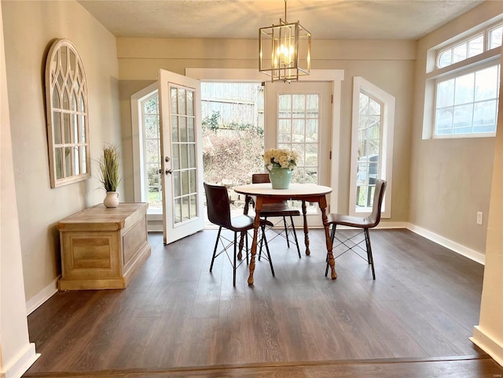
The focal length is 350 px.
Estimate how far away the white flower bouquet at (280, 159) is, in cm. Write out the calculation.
Opposite edges: (263, 160), (298, 158)
True size ≈ 31.6 cm
Size in pixels = √((298 − 263)² + (160 − 158)²) = 35 px
Depth = focal length × true size ÷ size in pixels = 350 × 31.6 ÷ 35 = 316.0 cm
